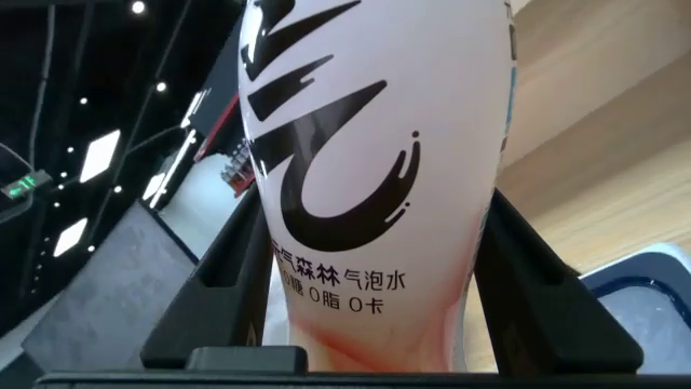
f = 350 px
- Range to the bottle seen at column 371, row 185?
- Approximately 0.2 feet
- Range to the point at column 72, row 64?
- Approximately 9.1 feet
- Range to the point at column 63, row 174?
- Approximately 11.3 feet
- Range to the point at column 67, row 347?
- Approximately 2.5 feet
- Range to the point at column 558, row 78?
- Approximately 1.3 feet
- Range to the point at column 514, row 153?
- Approximately 1.5 feet
- What's the camera's distance to the point at column 42, row 130?
- Approximately 9.7 feet
